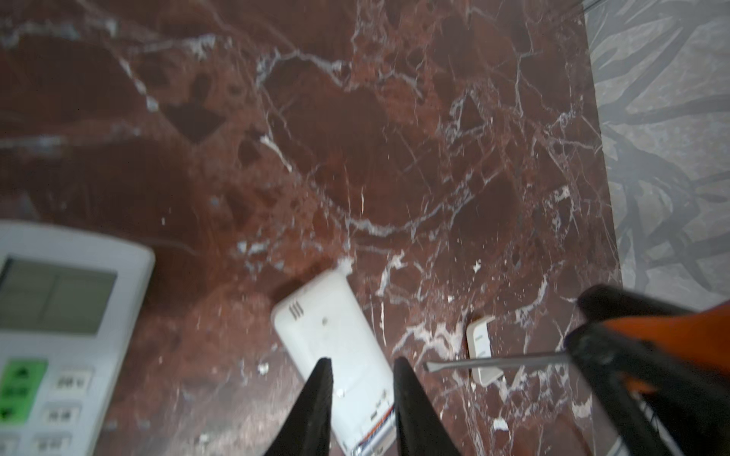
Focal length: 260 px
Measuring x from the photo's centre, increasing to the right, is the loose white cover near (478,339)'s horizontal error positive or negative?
Positive
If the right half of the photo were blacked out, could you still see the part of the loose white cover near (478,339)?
No
